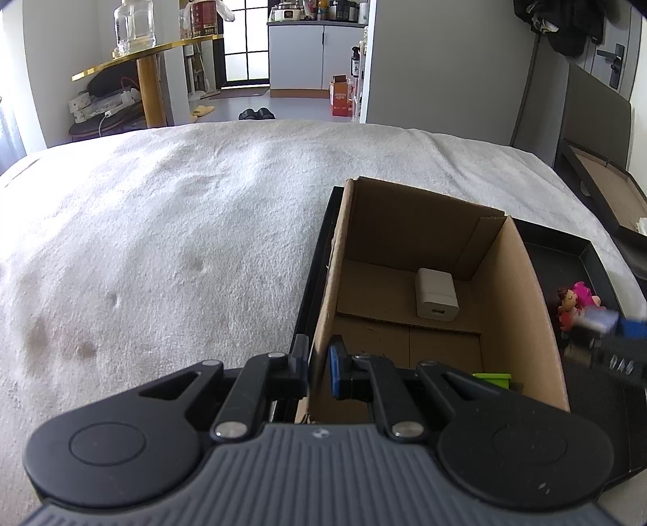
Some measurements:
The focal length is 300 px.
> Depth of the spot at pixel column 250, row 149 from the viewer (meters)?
0.549
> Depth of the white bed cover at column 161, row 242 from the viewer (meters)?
0.332
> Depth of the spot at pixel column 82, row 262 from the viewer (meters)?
0.309
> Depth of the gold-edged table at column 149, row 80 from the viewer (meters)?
0.757
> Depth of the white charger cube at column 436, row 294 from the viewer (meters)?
0.248
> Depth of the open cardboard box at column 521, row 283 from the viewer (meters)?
0.189
